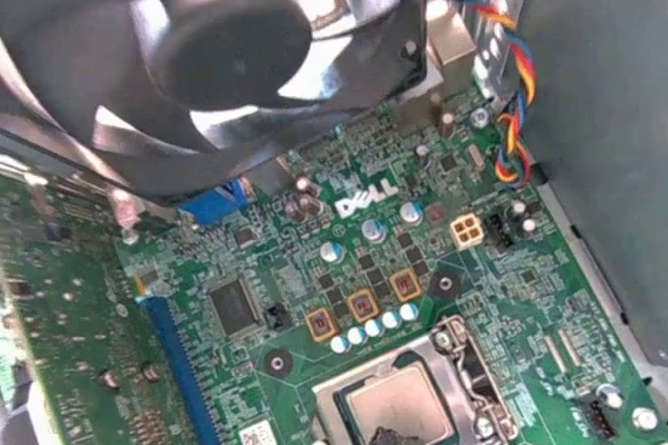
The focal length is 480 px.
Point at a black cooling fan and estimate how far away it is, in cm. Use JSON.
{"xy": [187, 76], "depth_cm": 10.5}
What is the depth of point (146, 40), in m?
0.10
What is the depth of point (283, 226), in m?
0.21
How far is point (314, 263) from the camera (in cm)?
20.3
